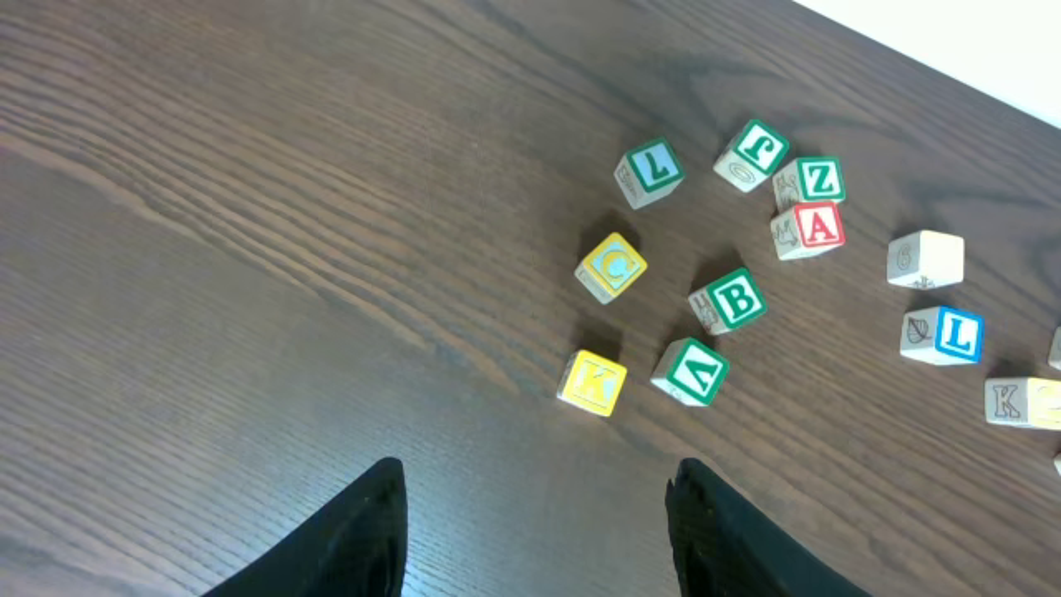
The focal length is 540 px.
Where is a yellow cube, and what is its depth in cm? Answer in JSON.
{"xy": [594, 375], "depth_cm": 30.9}
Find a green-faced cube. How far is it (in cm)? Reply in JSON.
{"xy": [650, 174], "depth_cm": 33.4}
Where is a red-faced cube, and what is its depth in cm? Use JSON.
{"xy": [808, 226], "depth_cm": 33.9}
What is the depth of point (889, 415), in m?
0.353
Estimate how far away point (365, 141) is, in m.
0.353
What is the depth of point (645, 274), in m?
0.354
